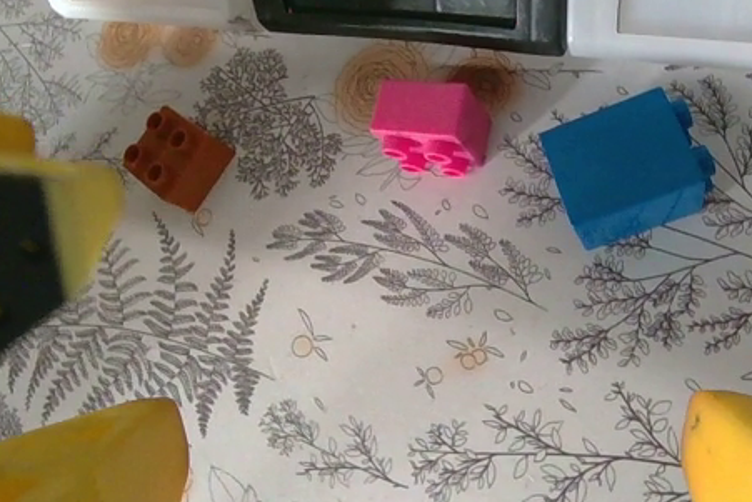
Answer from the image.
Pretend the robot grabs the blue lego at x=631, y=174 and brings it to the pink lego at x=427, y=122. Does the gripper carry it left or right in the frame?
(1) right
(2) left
2
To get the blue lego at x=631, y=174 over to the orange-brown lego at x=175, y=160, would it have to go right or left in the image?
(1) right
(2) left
2
